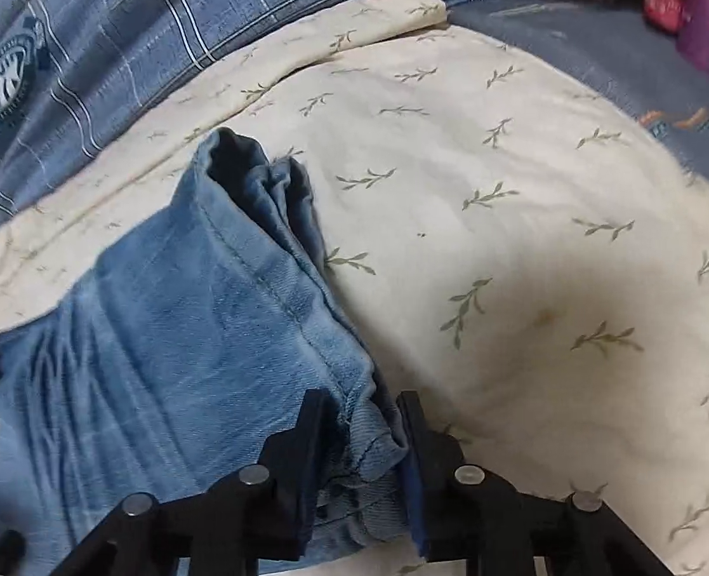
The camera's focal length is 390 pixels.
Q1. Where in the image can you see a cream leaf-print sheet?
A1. (510, 242)

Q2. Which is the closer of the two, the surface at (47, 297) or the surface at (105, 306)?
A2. the surface at (105, 306)

